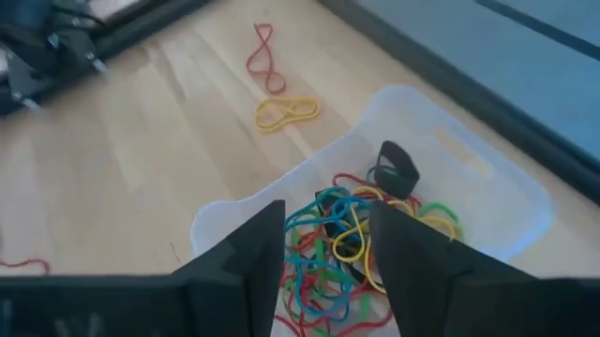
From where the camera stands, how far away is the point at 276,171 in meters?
0.312

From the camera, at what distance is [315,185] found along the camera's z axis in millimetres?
296

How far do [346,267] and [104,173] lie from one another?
29.6cm

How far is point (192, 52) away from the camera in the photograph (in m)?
0.431

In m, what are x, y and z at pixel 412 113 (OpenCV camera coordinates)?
(0.119, -0.056, 0.316)

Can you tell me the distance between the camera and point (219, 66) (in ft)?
1.335

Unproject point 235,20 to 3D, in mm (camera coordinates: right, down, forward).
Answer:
(-92, -219, 451)

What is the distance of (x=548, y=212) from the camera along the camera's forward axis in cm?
24.4

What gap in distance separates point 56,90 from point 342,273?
0.474 m

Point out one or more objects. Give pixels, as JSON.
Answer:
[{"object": "red band", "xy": [262, 52]}]

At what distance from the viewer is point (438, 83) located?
12.68 inches

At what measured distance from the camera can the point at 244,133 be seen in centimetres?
34.4

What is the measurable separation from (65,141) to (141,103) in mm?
107

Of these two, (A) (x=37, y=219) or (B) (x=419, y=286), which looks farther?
(A) (x=37, y=219)

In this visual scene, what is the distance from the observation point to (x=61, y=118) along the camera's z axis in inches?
16.27

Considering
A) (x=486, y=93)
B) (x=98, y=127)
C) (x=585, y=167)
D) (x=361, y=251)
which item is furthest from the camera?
(x=98, y=127)

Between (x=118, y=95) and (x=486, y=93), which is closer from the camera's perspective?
(x=486, y=93)

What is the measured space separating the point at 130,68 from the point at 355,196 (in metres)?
0.382
